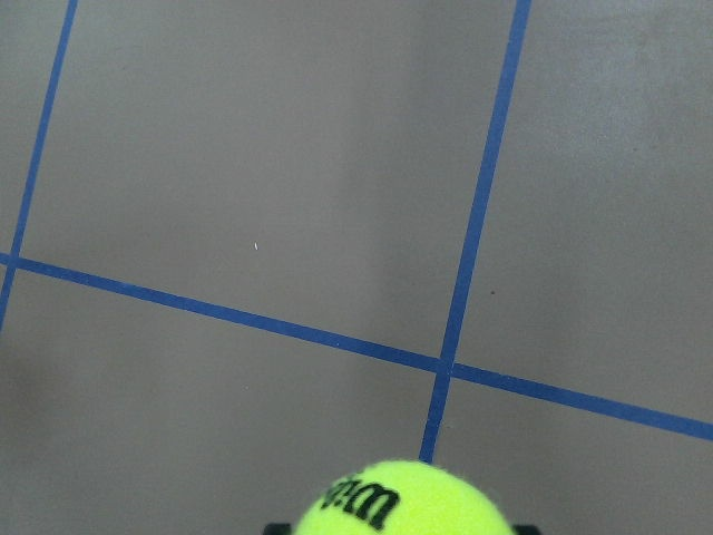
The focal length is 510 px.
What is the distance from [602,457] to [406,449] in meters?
0.12

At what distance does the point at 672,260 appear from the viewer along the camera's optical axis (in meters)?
0.32

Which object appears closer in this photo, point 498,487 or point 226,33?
point 498,487

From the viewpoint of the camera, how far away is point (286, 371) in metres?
0.38

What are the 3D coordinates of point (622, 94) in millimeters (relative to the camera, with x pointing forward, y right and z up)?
(341, 177, 114)

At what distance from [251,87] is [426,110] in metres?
0.14

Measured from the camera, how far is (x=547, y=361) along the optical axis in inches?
13.30

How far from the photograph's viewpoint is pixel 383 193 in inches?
14.87

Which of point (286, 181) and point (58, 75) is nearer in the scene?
point (286, 181)

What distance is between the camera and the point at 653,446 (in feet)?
1.04

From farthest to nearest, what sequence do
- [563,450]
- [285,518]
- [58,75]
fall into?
1. [58,75]
2. [285,518]
3. [563,450]

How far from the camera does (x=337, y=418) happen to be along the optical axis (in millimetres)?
371

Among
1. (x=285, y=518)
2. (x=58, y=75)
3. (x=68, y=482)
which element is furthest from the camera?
(x=58, y=75)

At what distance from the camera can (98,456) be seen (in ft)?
1.38

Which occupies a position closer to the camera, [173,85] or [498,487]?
[498,487]

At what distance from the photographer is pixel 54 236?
453 millimetres

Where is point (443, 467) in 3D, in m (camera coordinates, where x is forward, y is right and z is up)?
(0.349, 0.059, -0.137)

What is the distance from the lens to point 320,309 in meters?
0.38

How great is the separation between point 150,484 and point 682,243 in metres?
0.42

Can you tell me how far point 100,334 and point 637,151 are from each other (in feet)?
1.41

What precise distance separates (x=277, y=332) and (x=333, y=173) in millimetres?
128

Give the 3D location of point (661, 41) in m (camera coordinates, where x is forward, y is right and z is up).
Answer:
(0.338, 0.201, 0.148)

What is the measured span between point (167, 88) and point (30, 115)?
0.481ft
